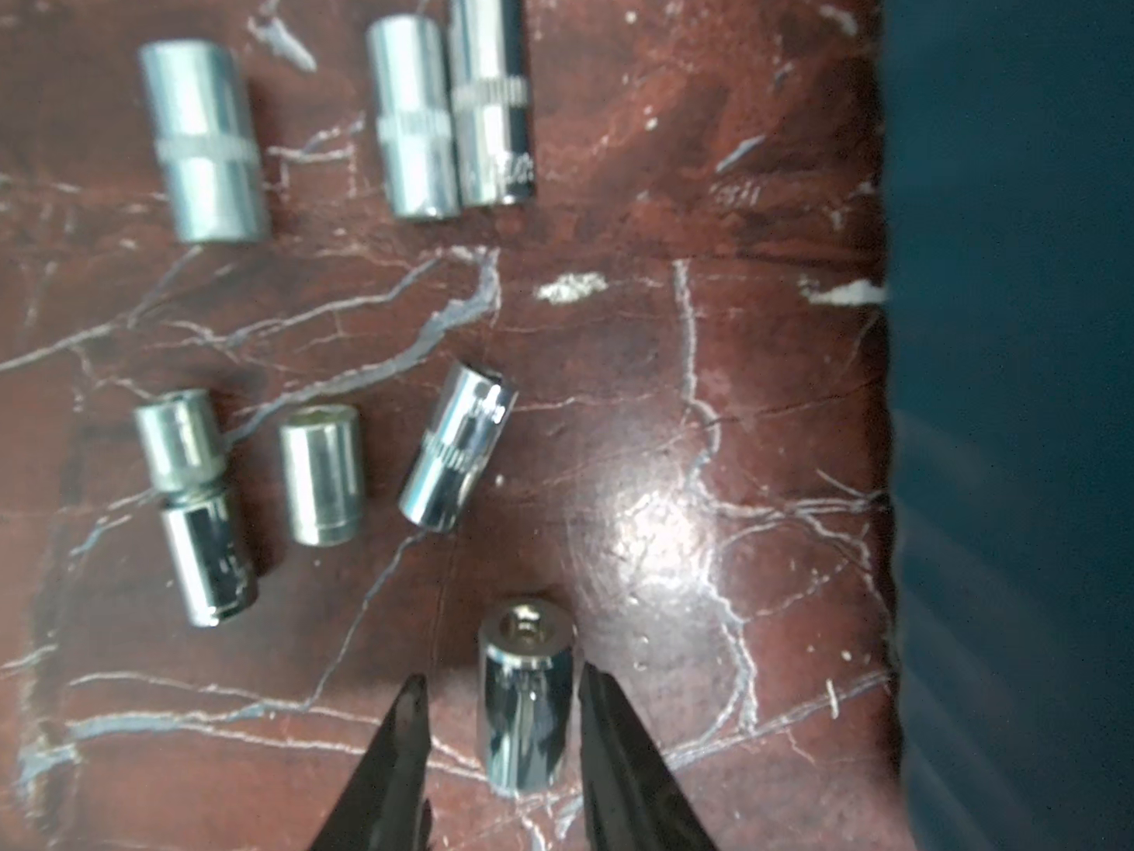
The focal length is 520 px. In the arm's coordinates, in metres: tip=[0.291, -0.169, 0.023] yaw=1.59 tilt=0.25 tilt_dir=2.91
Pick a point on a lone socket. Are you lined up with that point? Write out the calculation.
Lone socket: at (527, 712)
Going straight down, the gripper lands at: (509, 696)
Error right in the picture ≈ 0.002 m
Error up in the picture ≈ 0.003 m
Picture right, in the arm's axes = (cos(yaw), sin(yaw)) = (cos(1.59), sin(1.59)) = (-0.019, 1.000)
Picture up, in the arm's axes = (-sin(yaw), cos(yaw)) = (-1.000, -0.019)
Move = error right · picture right + error up · picture up = 0.002 · (-0.019, 1.000) + 0.003 · (-1.000, -0.019) = (-0.003, 0.002) m
New position = tip + move = (0.291, -0.169) + (-0.003, 0.002) = (0.288, -0.167) m
Distance to move = √((-0.003)² + 0.002²) = 0.004 m
Lined up (within 0.02 m)? 0.004 < 0.02, so yes
